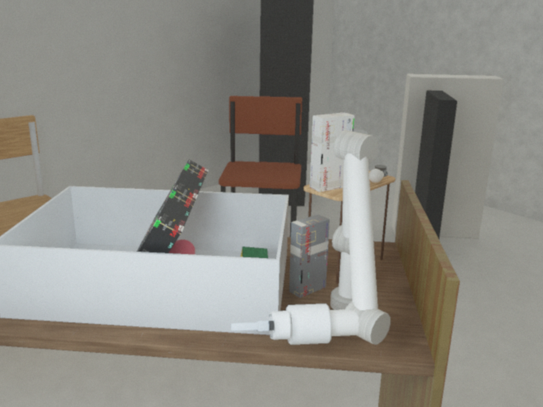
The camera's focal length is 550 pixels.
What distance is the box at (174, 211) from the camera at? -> 1135 millimetres
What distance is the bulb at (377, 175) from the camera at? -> 1360 millimetres
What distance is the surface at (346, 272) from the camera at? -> 1205 millimetres
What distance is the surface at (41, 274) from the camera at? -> 1137 millimetres
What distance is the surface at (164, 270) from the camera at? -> 1111 millimetres
